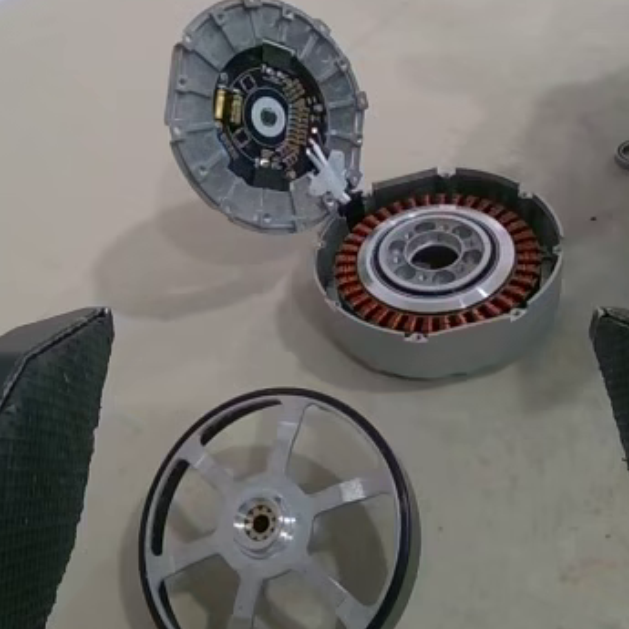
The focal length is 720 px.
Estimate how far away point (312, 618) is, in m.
0.203
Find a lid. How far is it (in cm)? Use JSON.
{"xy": [265, 92], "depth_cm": 26.5}
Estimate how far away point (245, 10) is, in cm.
25.5
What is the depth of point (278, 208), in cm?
26.5
